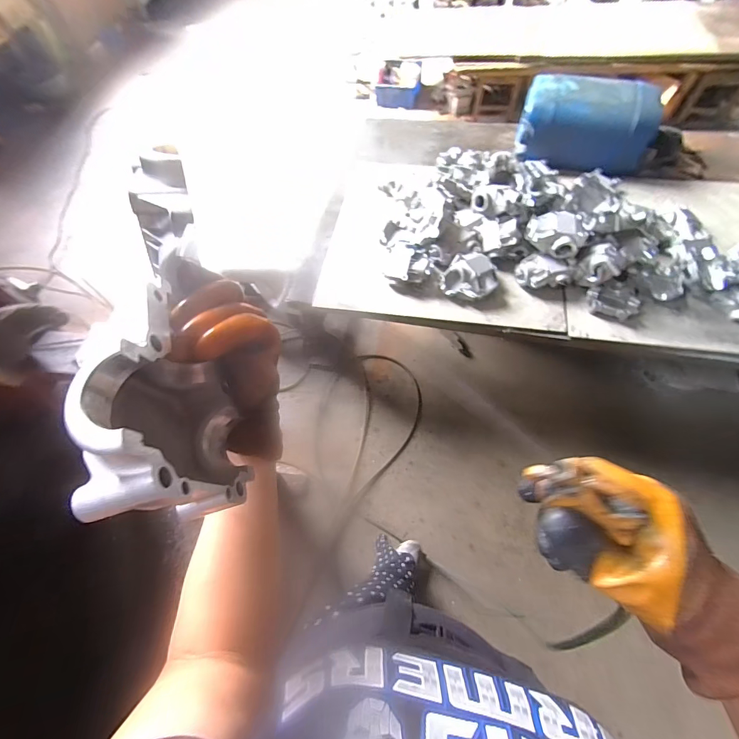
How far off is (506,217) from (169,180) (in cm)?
112.2

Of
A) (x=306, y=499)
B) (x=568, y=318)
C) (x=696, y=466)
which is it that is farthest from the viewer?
(x=696, y=466)

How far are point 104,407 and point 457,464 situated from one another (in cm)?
126.2

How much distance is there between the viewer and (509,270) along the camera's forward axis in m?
1.267

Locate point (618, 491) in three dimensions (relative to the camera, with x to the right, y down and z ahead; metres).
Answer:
(0.138, 0.068, 0.207)

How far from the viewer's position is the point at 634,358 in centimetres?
142.3

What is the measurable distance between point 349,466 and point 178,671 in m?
1.115

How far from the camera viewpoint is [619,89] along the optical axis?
4.390 ft

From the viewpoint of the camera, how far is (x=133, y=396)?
0.779 feet

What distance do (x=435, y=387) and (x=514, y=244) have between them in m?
0.681

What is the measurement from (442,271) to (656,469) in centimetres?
119.1

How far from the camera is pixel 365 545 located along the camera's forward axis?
4.072 feet

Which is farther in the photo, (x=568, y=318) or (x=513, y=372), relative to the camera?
(x=513, y=372)

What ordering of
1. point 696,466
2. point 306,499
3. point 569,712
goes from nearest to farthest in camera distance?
1. point 569,712
2. point 306,499
3. point 696,466

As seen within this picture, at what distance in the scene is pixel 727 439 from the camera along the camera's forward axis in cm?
136.2

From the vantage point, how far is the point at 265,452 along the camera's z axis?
12.93 inches

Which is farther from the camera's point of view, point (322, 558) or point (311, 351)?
point (311, 351)

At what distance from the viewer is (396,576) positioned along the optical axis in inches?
28.60

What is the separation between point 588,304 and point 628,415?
2.213 ft

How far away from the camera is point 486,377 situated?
1660 millimetres

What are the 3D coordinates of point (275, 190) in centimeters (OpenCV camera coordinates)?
(-40.2, -76.7, 159.6)

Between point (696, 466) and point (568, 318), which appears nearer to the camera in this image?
point (568, 318)

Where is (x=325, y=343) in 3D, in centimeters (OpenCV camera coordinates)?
(-18.4, -11.1, 156.6)
